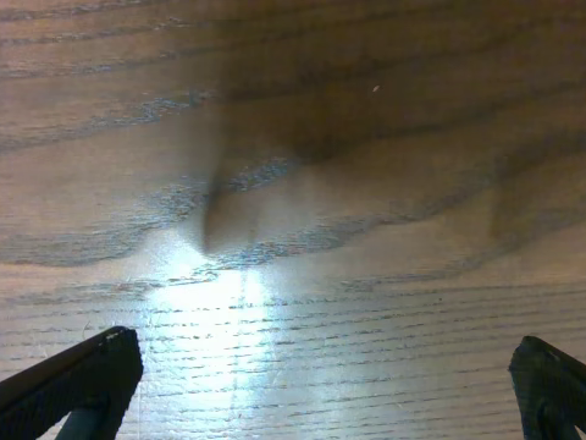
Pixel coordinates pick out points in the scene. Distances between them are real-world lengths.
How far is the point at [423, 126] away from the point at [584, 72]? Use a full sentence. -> The real-world distance between the point at [423, 126] and the point at [584, 72] is approximately 46 mm.
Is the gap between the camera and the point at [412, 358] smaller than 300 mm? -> yes
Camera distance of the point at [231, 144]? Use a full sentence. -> The distance from the camera to the point at [231, 144] is 118 mm.
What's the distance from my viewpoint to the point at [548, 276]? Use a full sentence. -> The camera is separated from the point at [548, 276] by 118 mm.
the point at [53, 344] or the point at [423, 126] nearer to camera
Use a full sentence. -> Of the point at [53, 344] and the point at [423, 126], the shallower in depth is the point at [423, 126].
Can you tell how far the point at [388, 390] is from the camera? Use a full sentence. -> The point at [388, 390] is at a depth of 136 mm.
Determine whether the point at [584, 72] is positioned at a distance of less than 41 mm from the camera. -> no
